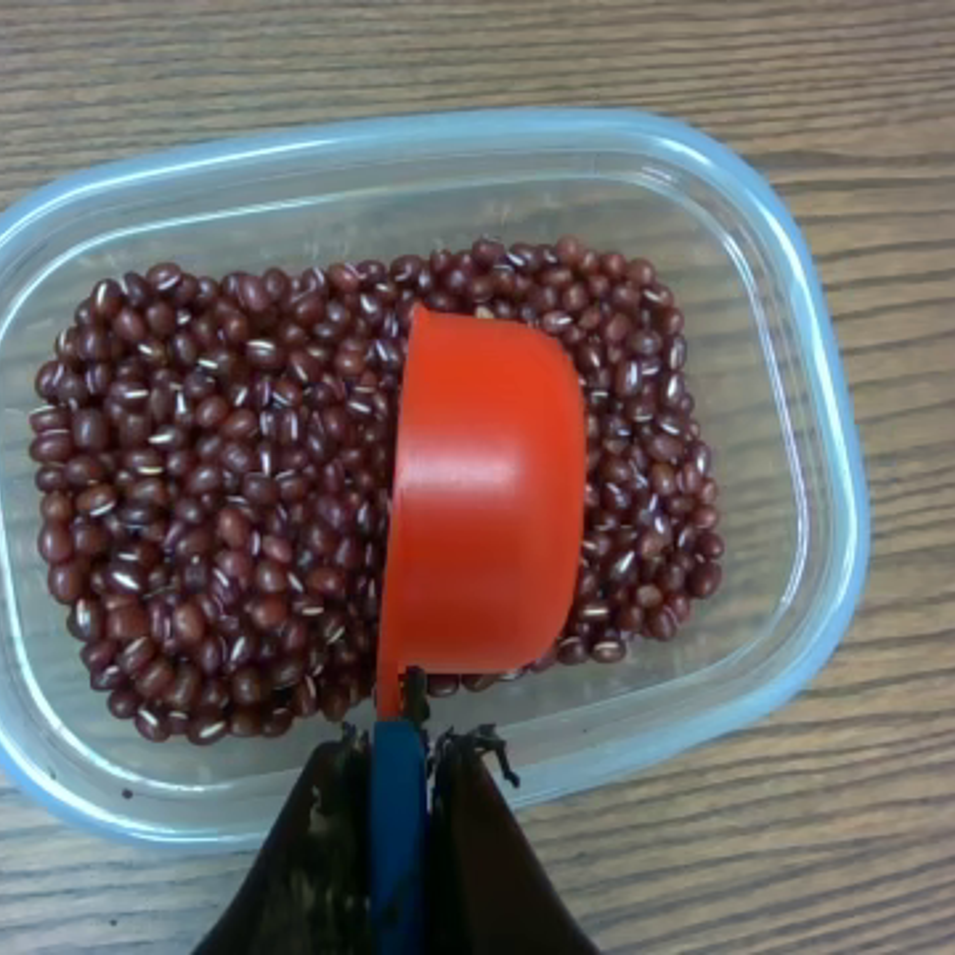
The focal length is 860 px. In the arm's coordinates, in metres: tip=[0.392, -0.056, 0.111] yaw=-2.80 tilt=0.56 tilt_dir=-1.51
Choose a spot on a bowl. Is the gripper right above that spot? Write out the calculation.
Bowl: pixel (380, 187)
Where the gripper would land: (356, 690)
Offset right in the picture ≈ 0.001 m
Offset up in the picture ≈ 0.092 m
Picture right, in the arm's axes = (cos(yaw), sin(yaw)) = (cos(-2.80), sin(-2.80)) = (-0.942, -0.335)
Picture up, in the arm's axes = (-sin(yaw), cos(yaw)) = (0.335, -0.942)
Move = offset right · picture right + offset up · picture up = 0.001 · (-0.942, -0.335) + 0.092 · (0.335, -0.942) = (0.030, -0.087) m
Goal = tip + move = (0.392, -0.056) + (0.030, -0.087) = (0.422, -0.143) m
Distance to move = √(0.030² + (-0.087)²) = 0.092 m
Lined up (within 0.02 m)? 0.092 ≥ 0.02, so no
